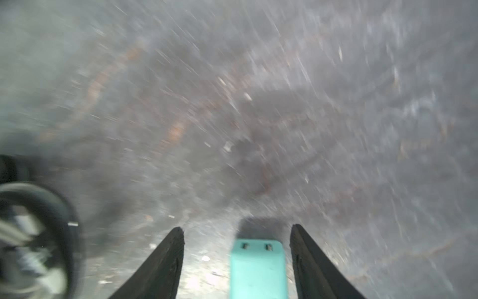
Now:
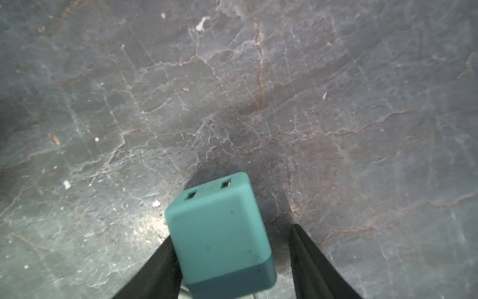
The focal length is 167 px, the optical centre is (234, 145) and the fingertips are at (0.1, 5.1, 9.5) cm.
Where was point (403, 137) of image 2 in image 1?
[370, 203]
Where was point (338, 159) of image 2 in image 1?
[325, 222]
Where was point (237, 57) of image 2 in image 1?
[249, 162]
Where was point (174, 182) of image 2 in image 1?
[217, 243]
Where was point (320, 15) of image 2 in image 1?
[295, 135]
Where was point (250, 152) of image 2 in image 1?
[264, 220]
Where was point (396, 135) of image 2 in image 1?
[364, 202]
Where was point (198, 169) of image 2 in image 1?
[231, 233]
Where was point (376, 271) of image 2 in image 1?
out of view
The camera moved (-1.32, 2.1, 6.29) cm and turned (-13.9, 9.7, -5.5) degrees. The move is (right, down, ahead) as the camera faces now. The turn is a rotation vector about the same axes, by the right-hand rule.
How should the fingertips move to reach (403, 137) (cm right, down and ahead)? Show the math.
Same point in image 1: (370, 203)
Lens distortion: small
Without the rotation = (370, 203) rotated by (13.9, -9.7, 5.5) degrees = (319, 166)
Parallax in x = 319 − 403 = -84 px
Pixels from centre = 319 − 234 = 85 px
Depth = (focal length × move right − pixels from centre × move ahead) ÷ parallax = (167 × (-1.32) − 85 × 6.29) ÷ (-84) = (-220.44 − 534.65) ÷ (-84) = -755.09 ÷ (-84) = 9.0 cm
Right of the camera = (x − centre x) × depth ÷ focal length = (403 − 234) × 9.0 ÷ 167 = 9.1 cm
Down from the camera = (y − centre y) × depth ÷ focal length = (137 − 145) × 9.0 ÷ 167 = -0.4 cm
From the fingertips = (right, down, depth) − fingertips = (9.1, -0.4, 9.0) − (0.1, 5.1, 9.5) = (9.0, -5.5, -0.5) cm
Between the fingers? no
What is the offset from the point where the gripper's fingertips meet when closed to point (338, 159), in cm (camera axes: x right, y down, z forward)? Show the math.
Same point in image 1: (325, 222)
Lens distortion: small
Without the rotation = (325, 222) rotated by (13.9, -9.7, 5.5) degrees = (281, 179)
Parallax in x = 281 − 338 = -57 px
Pixels from centre = 281 − 234 = 47 px
Depth = (focal length × move right − pixels from centre × move ahead) ÷ parallax = (167 × (-1.32) − 47 × 6.29) ÷ (-57) = (-220.44 − 295.63) ÷ (-57) = -516.07 ÷ (-57) = 9.1 cm
Right of the camera = (x − centre x) × depth ÷ focal length = (338 − 234) × 9.1 ÷ 167 = 5.7 cm
Down from the camera = (y − centre y) × depth ÷ focal length = (159 − 145) × 9.1 ÷ 167 = 0.8 cm
From the fingertips = (right, down, depth) − fingertips = (5.7, 0.8, 9.1) − (0.1, 5.1, 9.5) = (5.6, -4.3, -0.4) cm
Between the fingers? no
